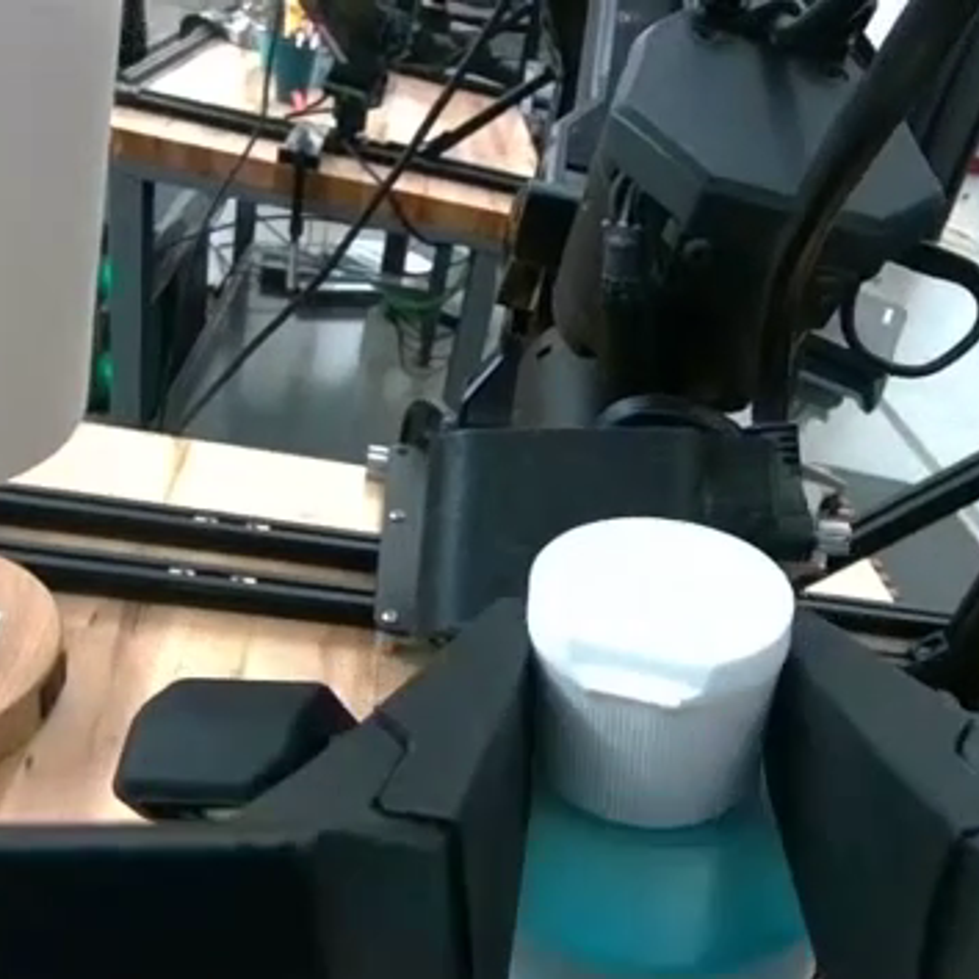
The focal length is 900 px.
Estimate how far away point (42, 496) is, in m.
0.562
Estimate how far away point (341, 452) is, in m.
2.070
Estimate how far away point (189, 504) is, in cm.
61.5
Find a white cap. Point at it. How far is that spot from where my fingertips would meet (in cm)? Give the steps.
Where the fingertips would meet: at (650, 661), depth ≈ 11.0 cm
White cap: at (662, 598), depth ≈ 9.3 cm
Ahead = object depth - fingertip depth = 9.3 - 11.0 = -1.7 cm
Right of the fingertips ≈ 0.0 cm
Down from the fingertips ≈ -0.9 cm
Straight-line distance = √(ahead² + right² + down²) = √((-1.7)² + 0.0² + (-0.9)²) = 1.9 cm
